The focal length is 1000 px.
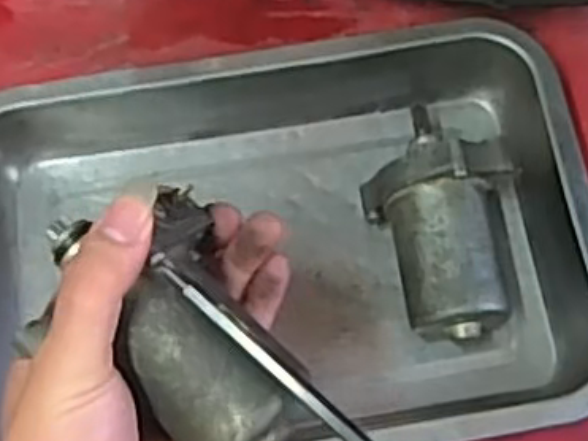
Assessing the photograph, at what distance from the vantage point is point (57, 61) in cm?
56.9

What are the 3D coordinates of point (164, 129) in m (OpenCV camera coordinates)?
(-0.069, -0.048, 0.535)

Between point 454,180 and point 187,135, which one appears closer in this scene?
point 454,180

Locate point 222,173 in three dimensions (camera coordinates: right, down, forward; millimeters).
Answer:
(-38, -25, 535)

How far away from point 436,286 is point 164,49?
0.219 meters

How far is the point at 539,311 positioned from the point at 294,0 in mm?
226

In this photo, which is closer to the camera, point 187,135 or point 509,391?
point 509,391

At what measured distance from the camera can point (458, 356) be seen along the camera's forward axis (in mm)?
493

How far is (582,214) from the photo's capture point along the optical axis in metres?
0.473

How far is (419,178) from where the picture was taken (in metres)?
0.473

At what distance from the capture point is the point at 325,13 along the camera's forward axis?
1.881ft

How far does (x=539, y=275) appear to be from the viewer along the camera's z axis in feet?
1.671

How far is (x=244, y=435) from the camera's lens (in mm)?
333

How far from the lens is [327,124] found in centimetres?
54.4

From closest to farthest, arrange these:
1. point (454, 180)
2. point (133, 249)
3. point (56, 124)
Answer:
point (133, 249)
point (454, 180)
point (56, 124)

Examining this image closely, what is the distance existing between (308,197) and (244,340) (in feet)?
0.673

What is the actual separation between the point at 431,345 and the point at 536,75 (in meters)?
0.145

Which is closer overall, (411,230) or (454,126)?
(411,230)

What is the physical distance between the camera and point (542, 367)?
48.8 centimetres

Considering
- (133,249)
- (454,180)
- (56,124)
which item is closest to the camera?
(133,249)

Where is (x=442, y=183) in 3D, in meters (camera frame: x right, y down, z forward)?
(0.071, -0.018, 0.475)

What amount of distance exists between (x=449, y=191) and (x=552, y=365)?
10.2 cm

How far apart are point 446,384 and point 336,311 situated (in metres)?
0.066
